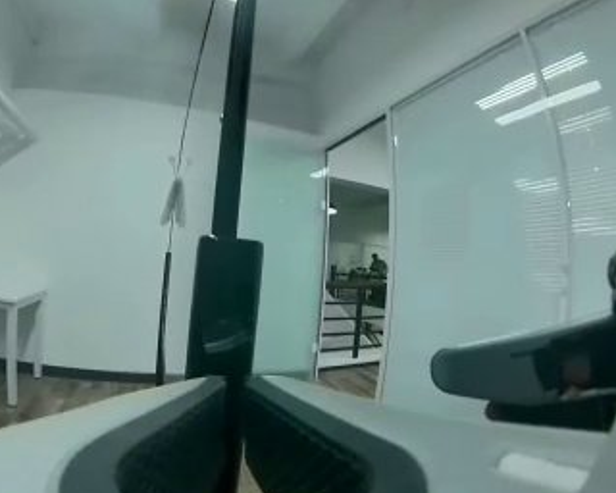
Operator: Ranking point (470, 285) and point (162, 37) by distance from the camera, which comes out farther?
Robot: point (162, 37)
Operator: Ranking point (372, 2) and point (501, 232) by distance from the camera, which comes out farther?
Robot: point (372, 2)
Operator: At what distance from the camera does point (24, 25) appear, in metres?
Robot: 1.41 m
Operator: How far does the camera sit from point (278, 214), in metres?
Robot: 2.71 m
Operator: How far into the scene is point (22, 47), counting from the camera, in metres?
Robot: 1.49 m
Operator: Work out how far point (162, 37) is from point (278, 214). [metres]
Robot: 2.18 m
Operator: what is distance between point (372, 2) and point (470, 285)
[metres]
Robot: 2.69 m
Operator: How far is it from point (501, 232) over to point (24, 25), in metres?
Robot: 4.00 m
